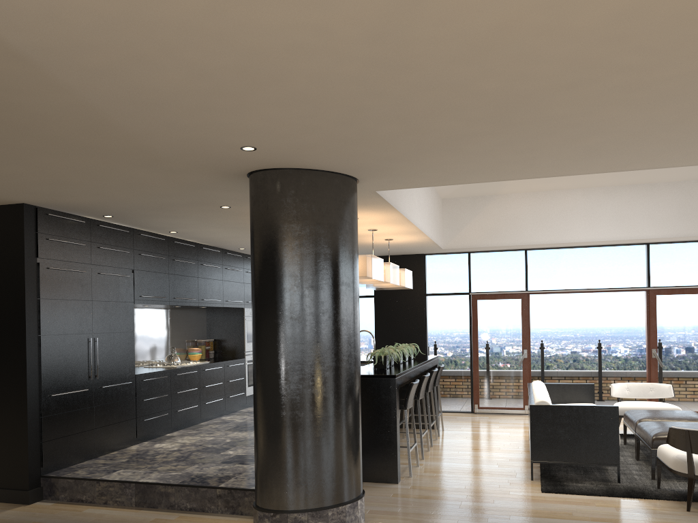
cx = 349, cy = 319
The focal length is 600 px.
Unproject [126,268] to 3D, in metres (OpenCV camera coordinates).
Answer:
(-2.53, -0.57, 6.84)

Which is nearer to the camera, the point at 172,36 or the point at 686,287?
the point at 172,36

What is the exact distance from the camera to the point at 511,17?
2.26 m

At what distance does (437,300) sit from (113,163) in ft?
23.0

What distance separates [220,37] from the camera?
2.37m

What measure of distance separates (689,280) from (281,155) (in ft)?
25.5

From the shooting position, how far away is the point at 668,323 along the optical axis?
9.32 meters

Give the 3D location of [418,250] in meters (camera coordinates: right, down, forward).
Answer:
(1.15, -1.12, 9.92)

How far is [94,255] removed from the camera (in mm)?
6313

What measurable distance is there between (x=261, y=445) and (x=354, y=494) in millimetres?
838

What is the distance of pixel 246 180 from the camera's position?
15.7ft

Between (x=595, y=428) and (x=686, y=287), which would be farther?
(x=686, y=287)

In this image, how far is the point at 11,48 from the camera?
7.98 feet

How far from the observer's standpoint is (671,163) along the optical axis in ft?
14.7

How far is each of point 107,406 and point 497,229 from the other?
6262 mm

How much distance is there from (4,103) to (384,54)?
194 centimetres

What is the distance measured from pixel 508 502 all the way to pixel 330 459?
5.81 ft

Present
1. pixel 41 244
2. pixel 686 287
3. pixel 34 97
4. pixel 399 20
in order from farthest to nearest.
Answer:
pixel 686 287, pixel 41 244, pixel 34 97, pixel 399 20

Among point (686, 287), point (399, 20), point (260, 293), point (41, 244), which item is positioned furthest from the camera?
point (686, 287)

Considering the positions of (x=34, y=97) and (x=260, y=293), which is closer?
(x=34, y=97)

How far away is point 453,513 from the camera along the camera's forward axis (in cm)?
498

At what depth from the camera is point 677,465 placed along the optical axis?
16.5ft

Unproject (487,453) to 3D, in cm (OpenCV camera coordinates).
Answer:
(164, 160, 715)
